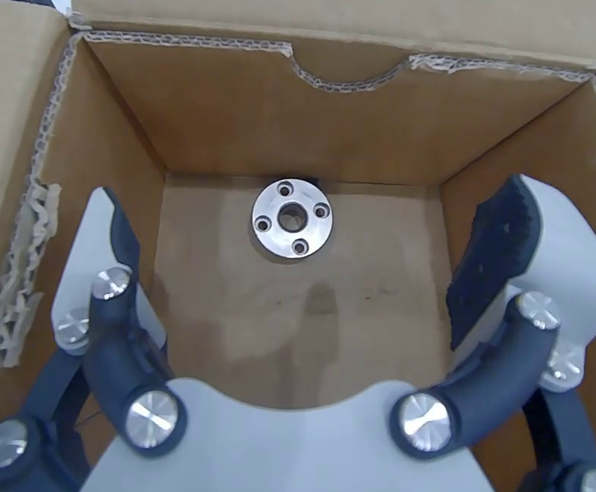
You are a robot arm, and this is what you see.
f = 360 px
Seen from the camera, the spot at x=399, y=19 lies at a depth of 4.9in.
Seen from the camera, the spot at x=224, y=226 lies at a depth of 10.6in.
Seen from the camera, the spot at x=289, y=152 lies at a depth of 9.1in.
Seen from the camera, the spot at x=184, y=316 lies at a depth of 10.2in.
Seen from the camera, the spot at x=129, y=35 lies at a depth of 5.0in.
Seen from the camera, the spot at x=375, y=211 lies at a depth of 11.3in.
